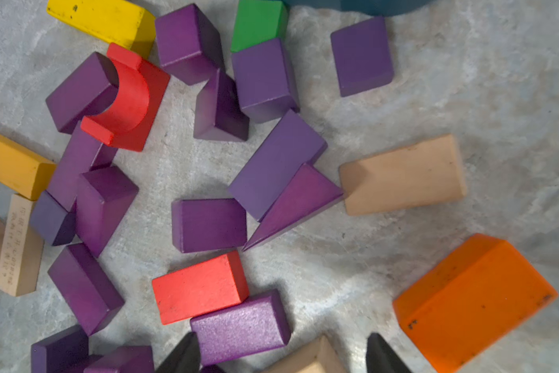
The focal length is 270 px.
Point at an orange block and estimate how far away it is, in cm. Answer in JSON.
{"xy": [480, 293], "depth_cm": 12.5}
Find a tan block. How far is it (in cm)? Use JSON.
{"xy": [409, 177], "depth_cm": 14.0}
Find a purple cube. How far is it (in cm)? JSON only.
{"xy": [191, 58], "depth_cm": 15.8}
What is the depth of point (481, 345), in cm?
12.5
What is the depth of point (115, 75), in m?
0.19
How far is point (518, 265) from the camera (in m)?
0.12
